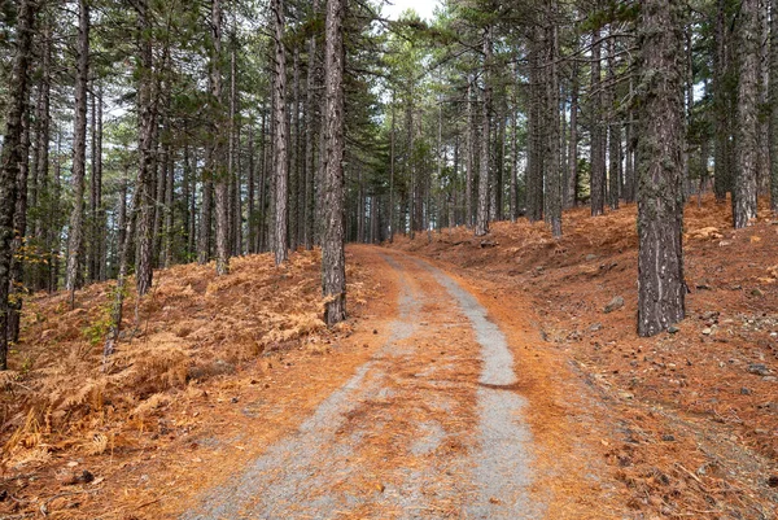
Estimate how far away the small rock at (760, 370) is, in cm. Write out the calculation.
Edges: (747, 368), (770, 371)
Real size ≈ 31.9 cm
Size in pixels = sqrt((770 - 747)^2 + (371 - 368)^2) = 23 px
Focal length ≈ 380 px
Depth = focal length * real size / size in pixels = 380 * 31.9 / 23 = 527.0 cm
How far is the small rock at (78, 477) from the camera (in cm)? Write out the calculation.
Edges: (63, 479), (94, 477)
Real size ≈ 26.1 cm
Size in pixels = sqrt((94 - 63)^2 + (479 - 477)^2) = 31 px
Depth = focal length * real size / size in pixels = 380 * 26.1 / 31 = 319.9 cm
